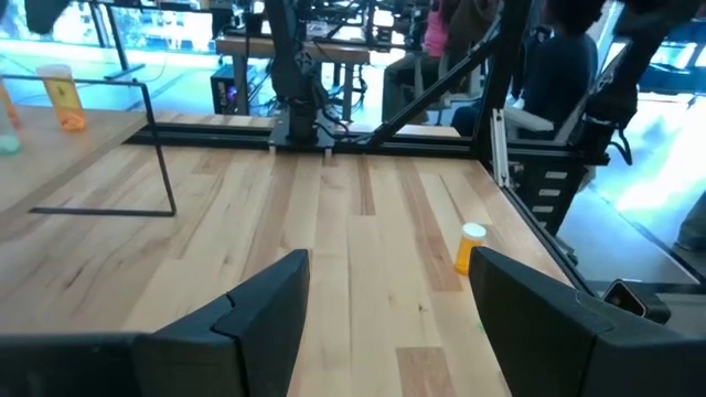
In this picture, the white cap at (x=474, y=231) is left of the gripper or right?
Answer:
right
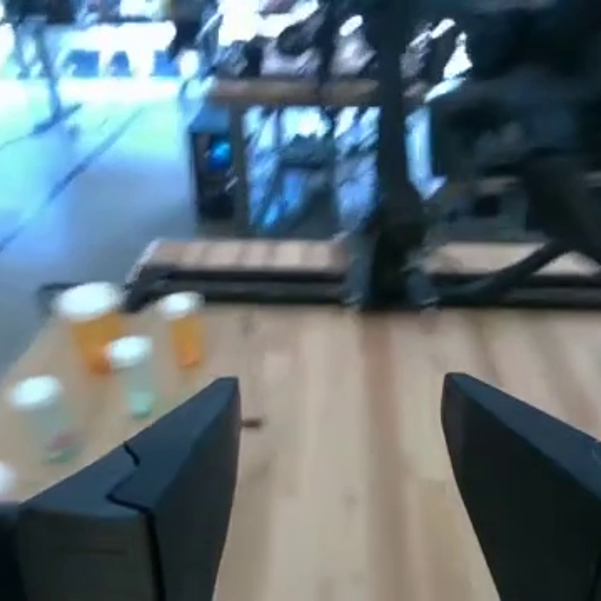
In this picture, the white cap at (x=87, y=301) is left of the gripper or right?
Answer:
left
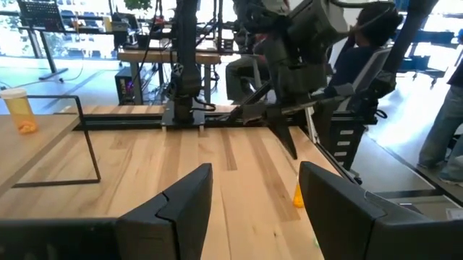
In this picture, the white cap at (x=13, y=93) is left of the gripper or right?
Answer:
left
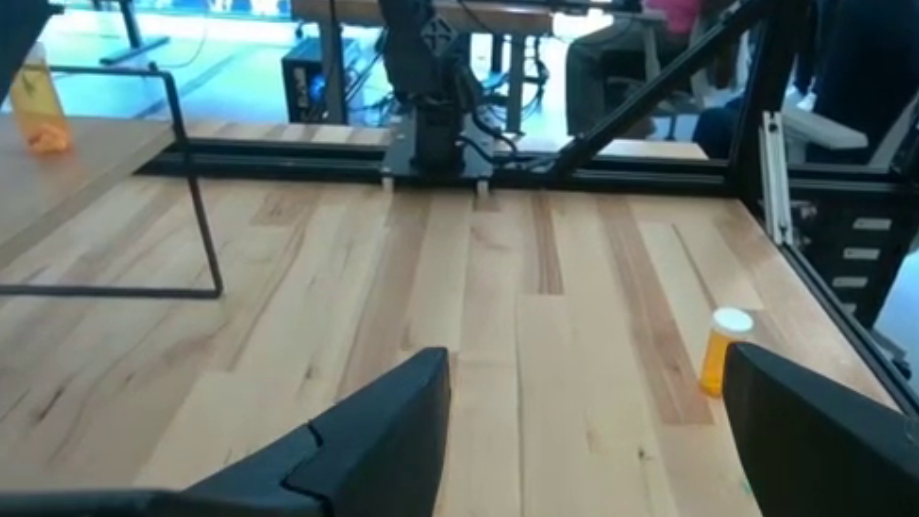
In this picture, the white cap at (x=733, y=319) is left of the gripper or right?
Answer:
right
